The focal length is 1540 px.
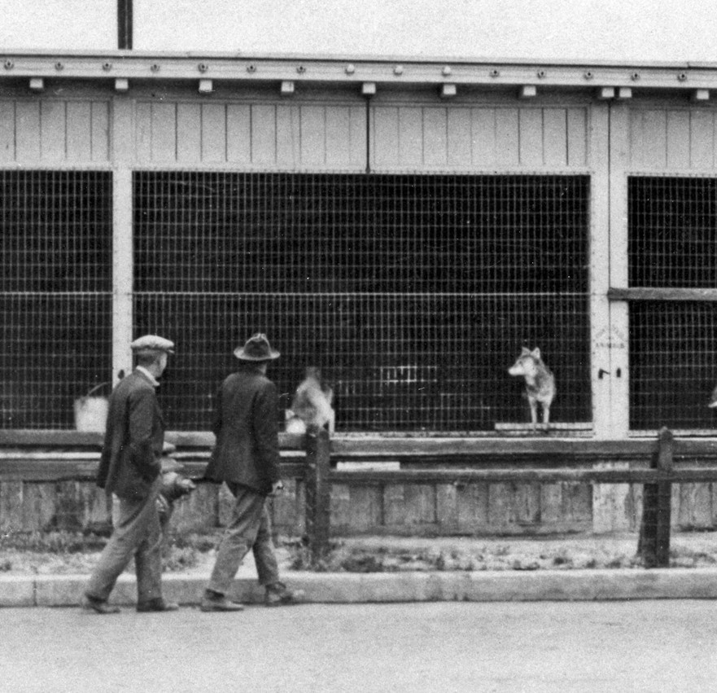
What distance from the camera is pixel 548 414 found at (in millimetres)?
13711

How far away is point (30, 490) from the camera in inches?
513

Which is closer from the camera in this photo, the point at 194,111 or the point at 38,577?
the point at 38,577

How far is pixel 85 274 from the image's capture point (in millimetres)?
13336

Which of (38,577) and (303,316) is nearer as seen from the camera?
(38,577)

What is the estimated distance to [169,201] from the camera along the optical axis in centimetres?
1340

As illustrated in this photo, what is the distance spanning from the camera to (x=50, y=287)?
13336 millimetres

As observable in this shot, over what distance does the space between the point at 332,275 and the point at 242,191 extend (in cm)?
107

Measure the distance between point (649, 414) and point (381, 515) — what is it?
260 cm

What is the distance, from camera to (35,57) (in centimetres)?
1299

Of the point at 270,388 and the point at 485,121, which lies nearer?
the point at 270,388

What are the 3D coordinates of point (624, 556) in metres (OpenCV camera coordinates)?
(2.07, 1.63, 12.01)

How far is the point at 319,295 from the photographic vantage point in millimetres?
13469

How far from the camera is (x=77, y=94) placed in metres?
13.3

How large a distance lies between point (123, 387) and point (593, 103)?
557 cm

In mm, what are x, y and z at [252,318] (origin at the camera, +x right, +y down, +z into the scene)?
(-922, -241, 13445)

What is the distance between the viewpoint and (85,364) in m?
13.3

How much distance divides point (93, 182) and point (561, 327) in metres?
4.30

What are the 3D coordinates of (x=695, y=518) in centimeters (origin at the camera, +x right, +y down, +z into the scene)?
(301, 153, 1377)

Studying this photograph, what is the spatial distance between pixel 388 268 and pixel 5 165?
343 cm

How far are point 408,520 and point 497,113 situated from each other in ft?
12.1
